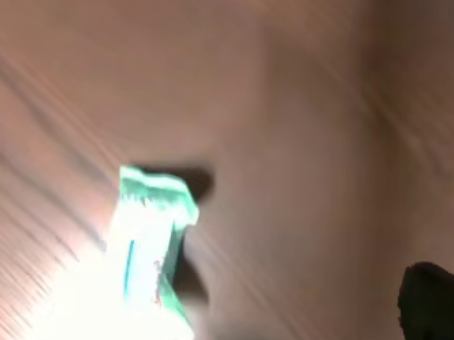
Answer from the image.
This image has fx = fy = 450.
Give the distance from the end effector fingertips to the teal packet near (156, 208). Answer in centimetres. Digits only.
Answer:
24.7
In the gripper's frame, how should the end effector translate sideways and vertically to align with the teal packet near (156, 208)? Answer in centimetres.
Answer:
left 2.5 and down 13.3
